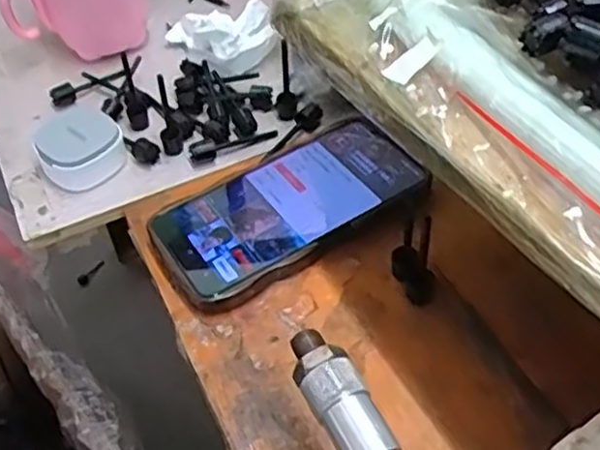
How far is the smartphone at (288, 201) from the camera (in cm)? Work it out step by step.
Edges: (170, 276), (403, 150)
Physical span across the line of sight ~ 16.3 cm
Span in pixels = sqrt((403 - 170)**2 + (276 - 150)**2) = 265 px
Focal length ~ 710 px
Depth = focal length * physical span / span in pixels = 710 * 16.3 / 265 = 43.7 cm
